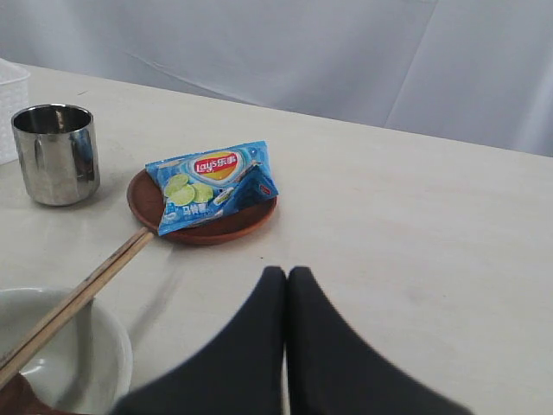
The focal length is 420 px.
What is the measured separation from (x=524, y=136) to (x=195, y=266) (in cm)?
75.6

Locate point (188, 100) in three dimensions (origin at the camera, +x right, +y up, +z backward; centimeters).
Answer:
(-13.7, 14.2, -67.5)

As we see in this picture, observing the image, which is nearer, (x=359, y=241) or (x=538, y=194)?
(x=359, y=241)

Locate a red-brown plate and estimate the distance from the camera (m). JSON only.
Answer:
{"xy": [212, 226], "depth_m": 0.409}

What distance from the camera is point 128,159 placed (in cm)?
50.5

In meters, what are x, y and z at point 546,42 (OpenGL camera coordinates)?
(0.478, 0.261, -0.757)

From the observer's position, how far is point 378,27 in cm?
82.7

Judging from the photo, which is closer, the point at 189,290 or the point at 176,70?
the point at 189,290

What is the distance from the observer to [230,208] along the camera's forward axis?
1.311 feet

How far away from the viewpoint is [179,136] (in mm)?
571

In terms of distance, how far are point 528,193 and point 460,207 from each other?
0.123 meters

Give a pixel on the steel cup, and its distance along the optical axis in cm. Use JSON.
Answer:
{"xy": [56, 153], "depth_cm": 38.1}

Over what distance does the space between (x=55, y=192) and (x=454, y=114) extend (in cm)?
75.1

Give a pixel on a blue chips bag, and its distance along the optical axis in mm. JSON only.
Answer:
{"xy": [212, 183], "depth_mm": 396}

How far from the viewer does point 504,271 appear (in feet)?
1.382

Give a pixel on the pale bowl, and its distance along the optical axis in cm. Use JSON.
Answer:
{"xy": [60, 364], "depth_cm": 26.9}

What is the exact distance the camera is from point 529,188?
57.3 cm

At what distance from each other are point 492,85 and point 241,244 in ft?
2.164

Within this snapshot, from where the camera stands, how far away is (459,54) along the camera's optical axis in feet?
2.652

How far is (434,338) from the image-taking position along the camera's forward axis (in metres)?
0.340

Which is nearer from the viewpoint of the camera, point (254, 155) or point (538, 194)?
point (254, 155)
